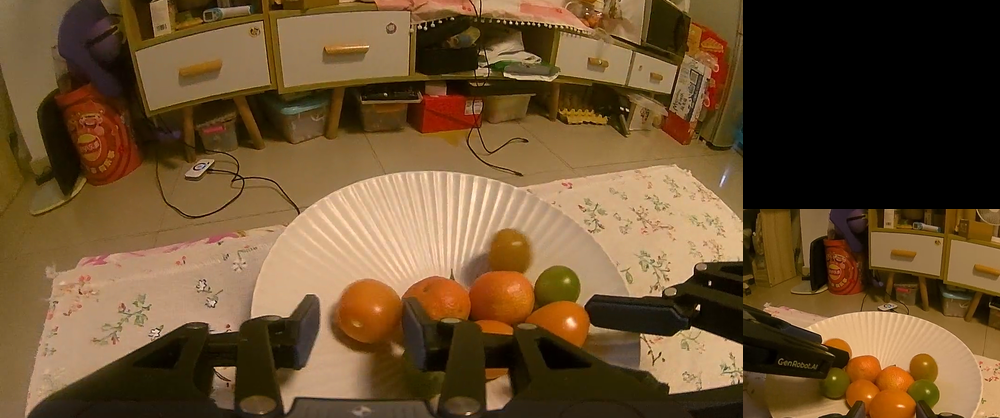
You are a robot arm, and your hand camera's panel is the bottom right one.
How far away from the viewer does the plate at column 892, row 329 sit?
282 mm

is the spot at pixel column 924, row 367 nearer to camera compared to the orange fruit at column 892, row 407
No

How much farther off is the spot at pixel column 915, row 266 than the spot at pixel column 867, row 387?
837 mm

